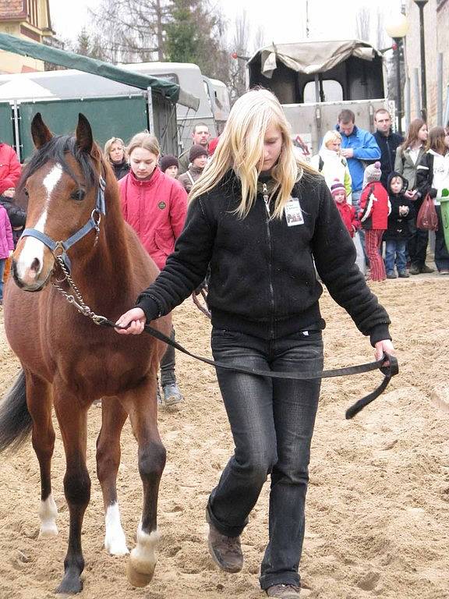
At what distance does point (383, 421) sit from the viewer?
20.5 ft

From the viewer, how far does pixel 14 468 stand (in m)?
5.77

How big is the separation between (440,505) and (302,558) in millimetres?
945

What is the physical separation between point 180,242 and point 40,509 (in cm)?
196

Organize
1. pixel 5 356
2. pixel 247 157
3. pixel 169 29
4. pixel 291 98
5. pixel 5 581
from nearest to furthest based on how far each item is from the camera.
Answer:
pixel 247 157 < pixel 5 581 < pixel 5 356 < pixel 291 98 < pixel 169 29

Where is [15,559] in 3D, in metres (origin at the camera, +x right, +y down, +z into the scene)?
(-0.99, 1.24, 4.22)

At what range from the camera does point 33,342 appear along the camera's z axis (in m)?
4.55

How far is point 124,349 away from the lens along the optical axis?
3.86 meters

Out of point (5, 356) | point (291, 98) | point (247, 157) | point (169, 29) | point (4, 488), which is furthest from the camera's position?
point (169, 29)

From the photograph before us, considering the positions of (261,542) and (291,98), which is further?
(291,98)

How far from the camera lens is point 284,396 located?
11.5 feet

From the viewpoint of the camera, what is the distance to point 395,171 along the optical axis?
1270 cm

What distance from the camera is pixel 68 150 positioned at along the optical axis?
3588 millimetres

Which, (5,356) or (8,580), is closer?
(8,580)

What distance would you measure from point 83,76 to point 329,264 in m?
16.1

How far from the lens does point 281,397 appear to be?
3.50m

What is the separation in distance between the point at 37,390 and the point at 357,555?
1986mm

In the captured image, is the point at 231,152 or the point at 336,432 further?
the point at 336,432

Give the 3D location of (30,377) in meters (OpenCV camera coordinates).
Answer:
(-1.08, 0.44, 4.95)

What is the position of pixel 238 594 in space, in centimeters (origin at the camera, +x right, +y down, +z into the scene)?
(6, 123, 369)

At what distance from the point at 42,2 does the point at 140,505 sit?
3451cm

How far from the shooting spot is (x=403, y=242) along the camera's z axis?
1264 centimetres

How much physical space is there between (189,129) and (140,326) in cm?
1643
